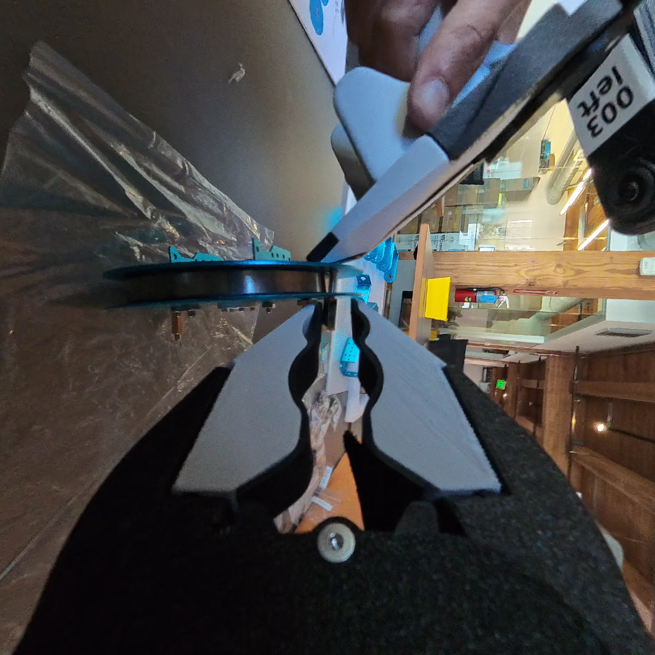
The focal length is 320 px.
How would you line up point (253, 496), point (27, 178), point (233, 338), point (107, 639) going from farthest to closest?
1. point (233, 338)
2. point (27, 178)
3. point (253, 496)
4. point (107, 639)

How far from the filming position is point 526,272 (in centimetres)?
238.3

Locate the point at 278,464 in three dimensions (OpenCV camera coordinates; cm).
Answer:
(-1.0, 2.9, 6.7)

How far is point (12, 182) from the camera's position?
0.131 m

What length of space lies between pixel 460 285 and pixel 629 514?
181.45 inches

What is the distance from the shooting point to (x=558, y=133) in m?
4.136

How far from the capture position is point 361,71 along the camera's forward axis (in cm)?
13.3

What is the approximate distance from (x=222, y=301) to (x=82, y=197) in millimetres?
91

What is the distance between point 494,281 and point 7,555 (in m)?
2.760

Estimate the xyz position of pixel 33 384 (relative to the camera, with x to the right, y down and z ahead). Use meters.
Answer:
(-0.124, 0.024, 0.141)

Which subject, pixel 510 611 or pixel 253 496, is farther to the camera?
pixel 253 496

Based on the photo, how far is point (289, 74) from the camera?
305 mm

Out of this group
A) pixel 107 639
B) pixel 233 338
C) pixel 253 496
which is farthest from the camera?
pixel 233 338

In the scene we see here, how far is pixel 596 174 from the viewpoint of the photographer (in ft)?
0.547

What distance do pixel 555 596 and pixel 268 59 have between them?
357mm

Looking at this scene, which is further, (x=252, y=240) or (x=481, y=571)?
(x=252, y=240)

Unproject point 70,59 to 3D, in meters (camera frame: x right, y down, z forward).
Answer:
(-0.110, -0.114, 0.146)

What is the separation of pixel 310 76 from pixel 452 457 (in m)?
0.398

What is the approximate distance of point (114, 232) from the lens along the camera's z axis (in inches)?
6.61

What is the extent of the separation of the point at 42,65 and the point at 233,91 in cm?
12.9

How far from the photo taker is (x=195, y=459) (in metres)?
0.069

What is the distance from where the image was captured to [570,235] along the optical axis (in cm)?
401.0

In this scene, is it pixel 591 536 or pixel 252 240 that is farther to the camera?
pixel 252 240
